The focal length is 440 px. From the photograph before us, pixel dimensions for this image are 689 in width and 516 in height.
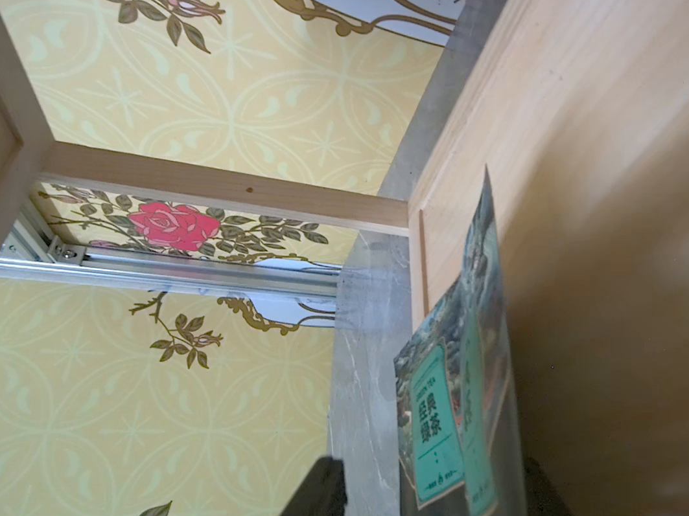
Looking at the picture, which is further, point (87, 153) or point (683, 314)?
point (87, 153)

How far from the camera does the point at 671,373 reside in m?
0.080

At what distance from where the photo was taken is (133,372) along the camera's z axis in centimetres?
67.5

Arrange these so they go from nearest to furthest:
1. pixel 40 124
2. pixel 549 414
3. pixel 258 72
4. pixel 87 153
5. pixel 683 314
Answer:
pixel 683 314, pixel 549 414, pixel 40 124, pixel 87 153, pixel 258 72

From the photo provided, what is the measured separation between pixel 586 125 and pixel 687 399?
0.232 ft

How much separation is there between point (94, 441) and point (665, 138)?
2.339ft

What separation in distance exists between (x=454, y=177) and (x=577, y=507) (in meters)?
0.137

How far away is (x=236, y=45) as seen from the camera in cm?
37.0

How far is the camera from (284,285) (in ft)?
2.403

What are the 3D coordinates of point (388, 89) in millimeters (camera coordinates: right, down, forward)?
(43, -144, 388)

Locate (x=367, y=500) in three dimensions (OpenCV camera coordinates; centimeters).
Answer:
(2.3, 18.5, 37.2)

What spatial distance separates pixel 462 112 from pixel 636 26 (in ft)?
0.330

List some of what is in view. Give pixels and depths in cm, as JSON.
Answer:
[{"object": "green packet", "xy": [435, 425], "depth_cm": 16.9}]

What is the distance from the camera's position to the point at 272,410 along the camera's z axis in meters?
0.684

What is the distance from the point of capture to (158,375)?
0.680 meters

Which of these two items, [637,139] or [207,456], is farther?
[207,456]

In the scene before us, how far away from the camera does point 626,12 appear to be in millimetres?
101

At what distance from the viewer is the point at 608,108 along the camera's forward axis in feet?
0.344
